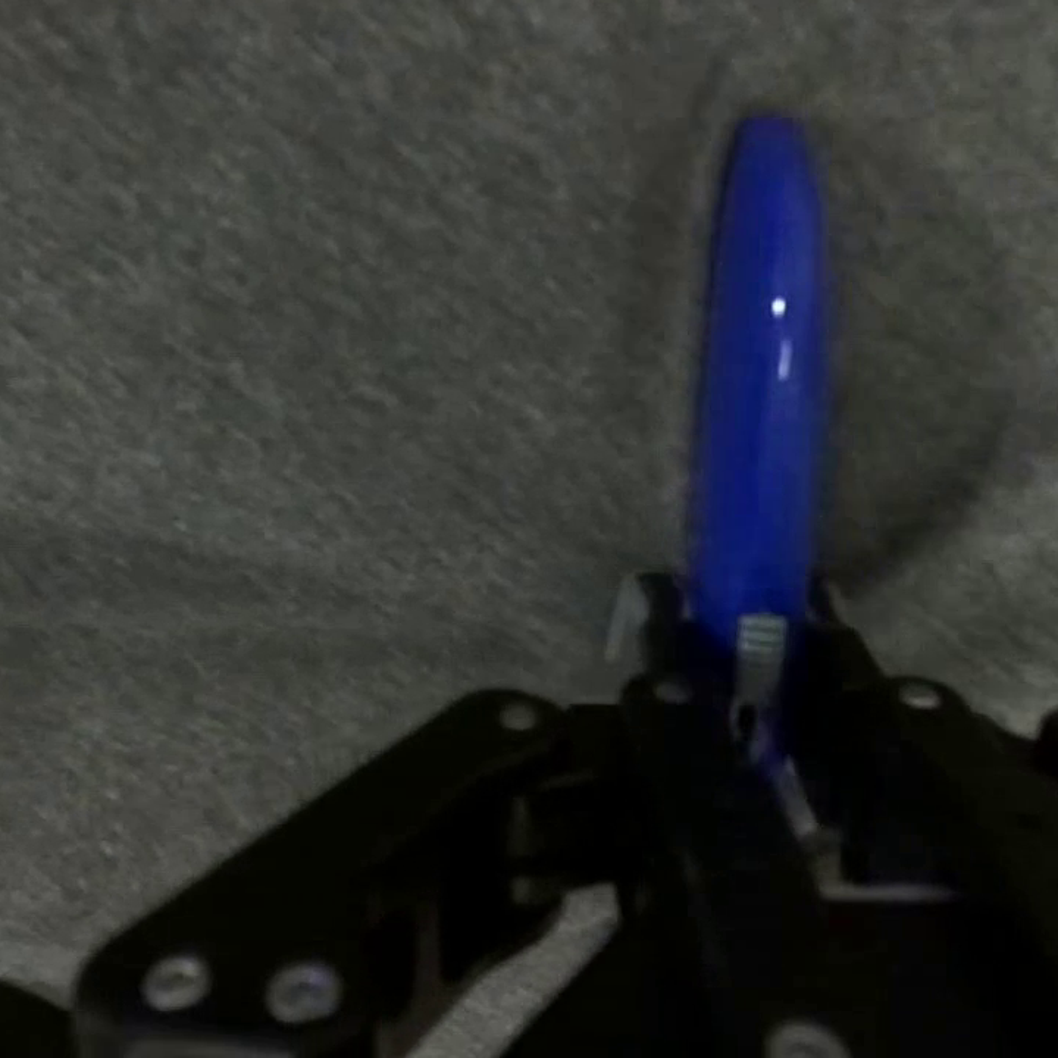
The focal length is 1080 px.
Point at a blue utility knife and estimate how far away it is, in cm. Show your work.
Pixel: (763, 368)
Edges: (694, 472), (819, 476)
Apparent size = √((819 - 694)² + (476 - 472)²) = 125 px
Real size ≈ 1.6 cm
Distance = focal length · real size / apparent size = 1080 · 1.6 / 125 = 13.8 cm
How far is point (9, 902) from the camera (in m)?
0.20
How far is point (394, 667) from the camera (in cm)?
18.2
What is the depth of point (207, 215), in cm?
15.1
